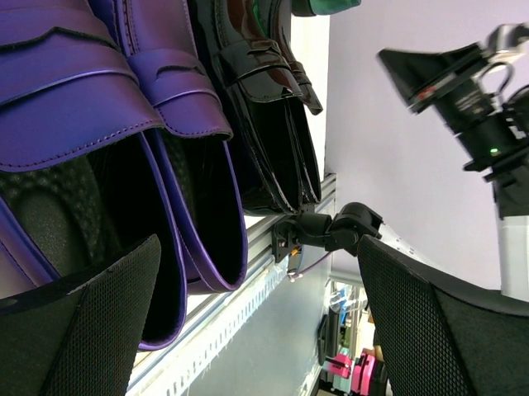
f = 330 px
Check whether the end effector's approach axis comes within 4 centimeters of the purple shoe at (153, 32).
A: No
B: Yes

A: No

